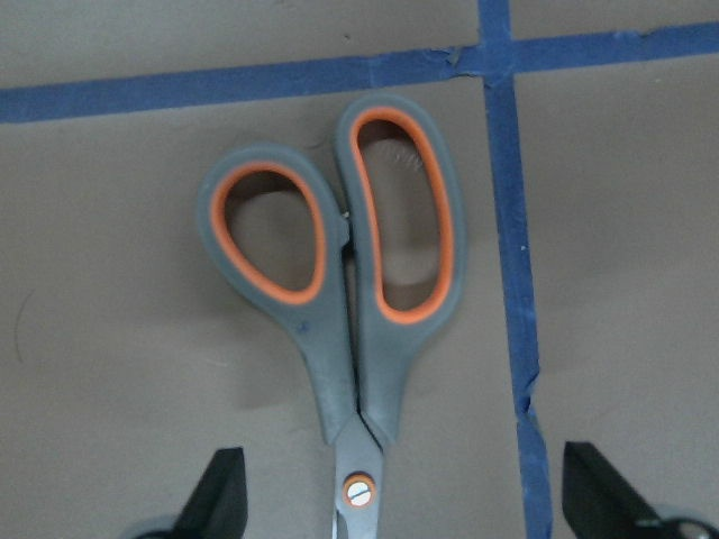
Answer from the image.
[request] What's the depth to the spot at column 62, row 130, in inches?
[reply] 5.9 inches.
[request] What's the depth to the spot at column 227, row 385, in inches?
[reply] 6.3 inches.
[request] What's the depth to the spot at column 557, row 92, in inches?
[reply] 6.3 inches.
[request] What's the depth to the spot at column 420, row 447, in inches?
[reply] 6.6 inches.
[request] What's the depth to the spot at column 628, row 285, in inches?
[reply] 6.6 inches.
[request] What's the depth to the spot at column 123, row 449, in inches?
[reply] 6.3 inches.
